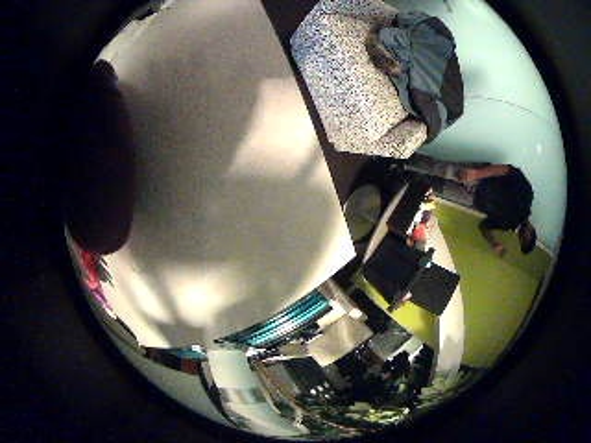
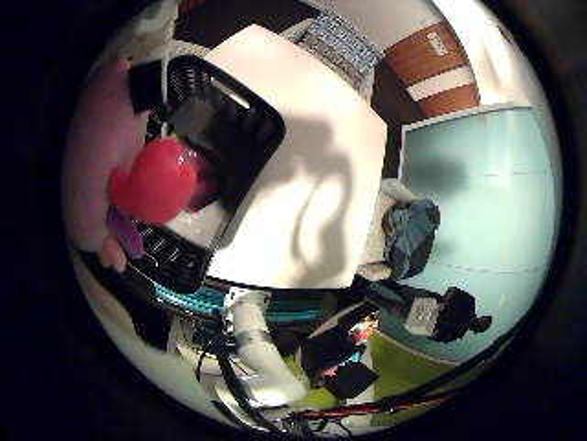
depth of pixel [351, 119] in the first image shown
approx. 61.9cm
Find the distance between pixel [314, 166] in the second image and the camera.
approx. 41.8cm
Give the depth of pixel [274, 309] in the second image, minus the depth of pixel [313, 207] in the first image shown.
24.3cm
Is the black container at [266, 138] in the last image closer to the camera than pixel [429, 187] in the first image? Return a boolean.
true
